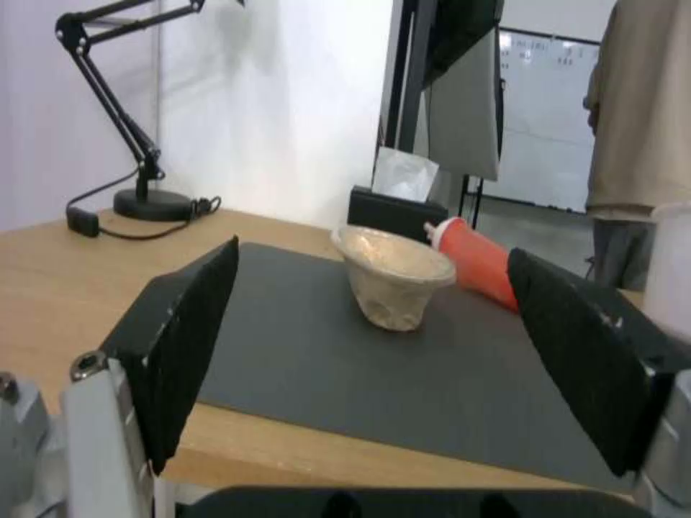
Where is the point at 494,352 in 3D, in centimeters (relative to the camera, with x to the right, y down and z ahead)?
(18.4, 8.1, 41.8)

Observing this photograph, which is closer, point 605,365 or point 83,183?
point 605,365

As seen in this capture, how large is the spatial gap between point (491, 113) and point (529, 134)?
109.4 centimetres

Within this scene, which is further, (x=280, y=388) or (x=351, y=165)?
(x=351, y=165)

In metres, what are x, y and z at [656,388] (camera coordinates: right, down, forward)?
(0.073, 0.022, 0.080)

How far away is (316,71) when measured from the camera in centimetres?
80.4

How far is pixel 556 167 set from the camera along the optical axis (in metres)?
2.510

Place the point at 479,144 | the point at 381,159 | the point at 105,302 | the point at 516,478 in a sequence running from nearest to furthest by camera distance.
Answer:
the point at 516,478, the point at 105,302, the point at 381,159, the point at 479,144

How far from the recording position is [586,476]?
0.268 meters

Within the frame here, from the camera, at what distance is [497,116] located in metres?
1.723

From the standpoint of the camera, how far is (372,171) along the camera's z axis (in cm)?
83.0

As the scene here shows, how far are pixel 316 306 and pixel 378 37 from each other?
21.84 inches

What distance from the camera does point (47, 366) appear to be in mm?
276

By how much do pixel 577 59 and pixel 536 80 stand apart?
283 millimetres

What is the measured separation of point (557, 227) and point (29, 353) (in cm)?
311.1

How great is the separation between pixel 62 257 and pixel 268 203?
0.455 metres

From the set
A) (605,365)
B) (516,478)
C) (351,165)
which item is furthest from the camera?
(351,165)

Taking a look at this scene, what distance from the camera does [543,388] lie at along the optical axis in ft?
1.201

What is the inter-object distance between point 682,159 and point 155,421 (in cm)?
130.4

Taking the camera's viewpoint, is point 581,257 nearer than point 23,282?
No

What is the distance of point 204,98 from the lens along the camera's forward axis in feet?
2.715

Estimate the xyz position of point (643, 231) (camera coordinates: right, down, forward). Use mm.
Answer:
(881, -70, 1003)

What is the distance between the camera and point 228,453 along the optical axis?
239 mm
